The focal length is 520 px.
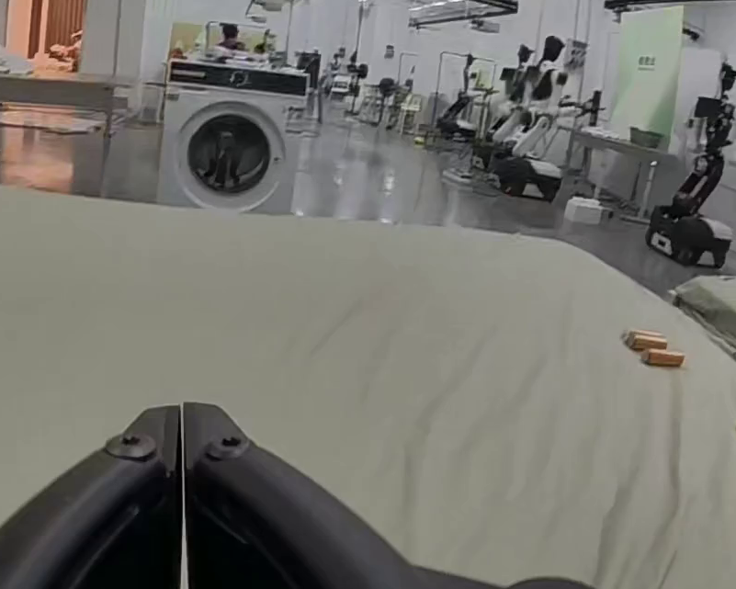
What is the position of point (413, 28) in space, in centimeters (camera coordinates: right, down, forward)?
(92.1, -411.0, 765.4)

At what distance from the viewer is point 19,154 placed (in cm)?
334.4

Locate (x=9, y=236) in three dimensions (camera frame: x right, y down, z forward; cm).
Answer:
(-53.3, -7.1, 65.1)

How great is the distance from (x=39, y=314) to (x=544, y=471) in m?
0.546

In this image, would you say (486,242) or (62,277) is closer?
(62,277)

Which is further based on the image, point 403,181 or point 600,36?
point 600,36

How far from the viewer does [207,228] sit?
0.875 meters

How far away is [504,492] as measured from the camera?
439mm

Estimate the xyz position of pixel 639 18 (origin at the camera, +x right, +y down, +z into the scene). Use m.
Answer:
(3.169, -2.648, 4.793)

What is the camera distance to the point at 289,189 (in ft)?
7.190

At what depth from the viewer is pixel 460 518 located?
0.403m

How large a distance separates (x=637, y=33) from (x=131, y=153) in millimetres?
5387

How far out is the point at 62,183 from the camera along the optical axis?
2.831 metres

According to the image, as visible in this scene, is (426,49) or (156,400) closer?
(156,400)

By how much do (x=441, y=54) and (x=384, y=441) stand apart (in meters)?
8.194

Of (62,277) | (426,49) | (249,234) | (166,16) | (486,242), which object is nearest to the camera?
(62,277)

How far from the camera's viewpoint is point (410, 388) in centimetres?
56.2

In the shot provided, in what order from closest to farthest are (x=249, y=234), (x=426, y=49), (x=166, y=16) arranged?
(x=249, y=234) < (x=166, y=16) < (x=426, y=49)

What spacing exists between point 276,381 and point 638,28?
5.991 m

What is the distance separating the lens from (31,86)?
1.614m

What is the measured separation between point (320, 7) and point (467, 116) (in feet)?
9.517

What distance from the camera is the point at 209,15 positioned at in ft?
22.992

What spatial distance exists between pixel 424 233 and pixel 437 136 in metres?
7.390
